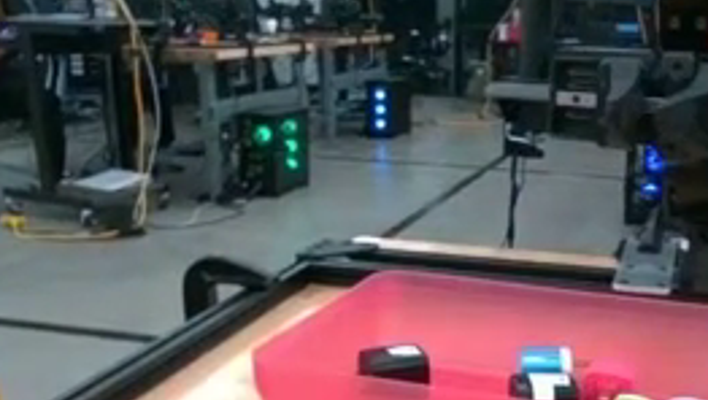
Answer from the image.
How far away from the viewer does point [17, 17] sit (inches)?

Somewhere near 171 in.

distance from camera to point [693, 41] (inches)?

About 22 in from the camera.

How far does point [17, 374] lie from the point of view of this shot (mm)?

2814 mm.

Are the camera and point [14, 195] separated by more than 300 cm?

yes

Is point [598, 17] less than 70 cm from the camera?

no

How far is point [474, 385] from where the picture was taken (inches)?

23 in, roughly.

